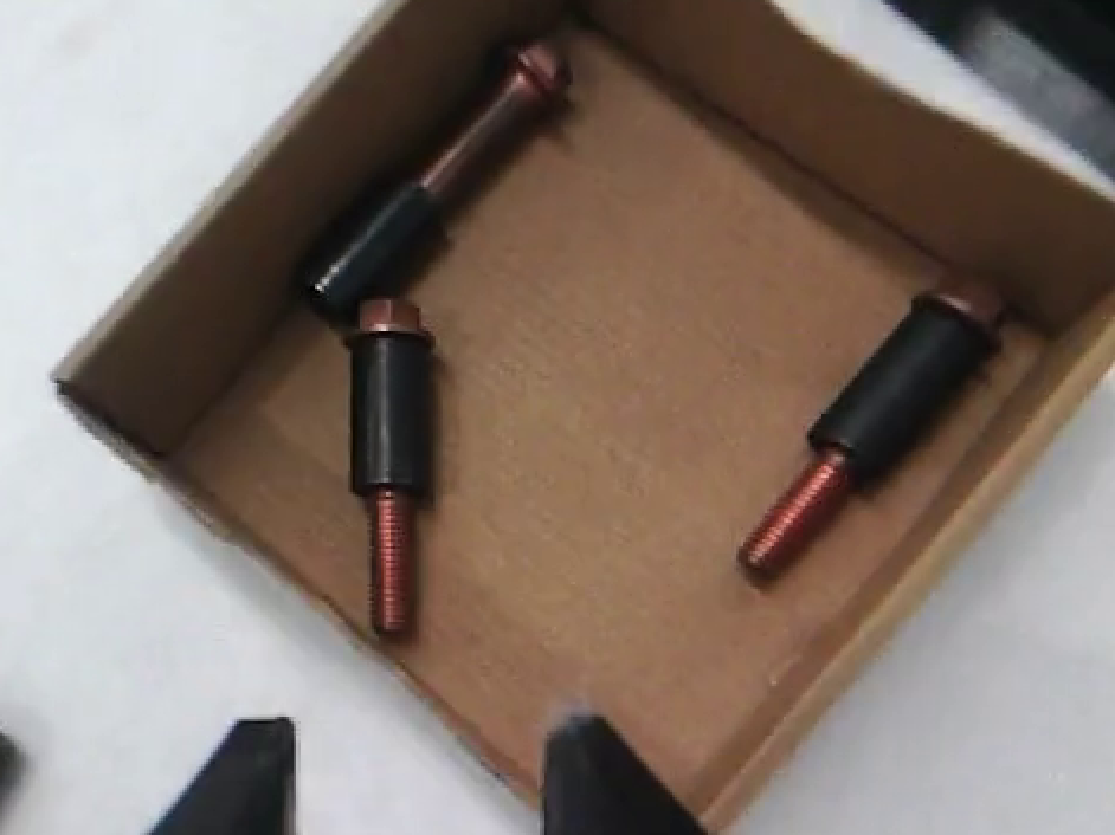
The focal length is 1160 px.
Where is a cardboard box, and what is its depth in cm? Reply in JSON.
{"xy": [659, 292], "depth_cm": 27.0}
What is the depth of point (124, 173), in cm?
29.7
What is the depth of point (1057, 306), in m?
0.248
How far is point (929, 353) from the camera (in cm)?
24.7
